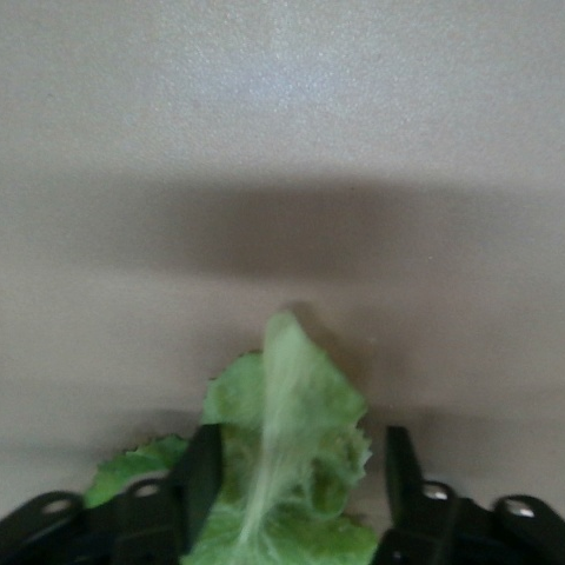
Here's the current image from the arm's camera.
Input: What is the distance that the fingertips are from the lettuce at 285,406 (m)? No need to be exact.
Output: 0.03 m, roughly.
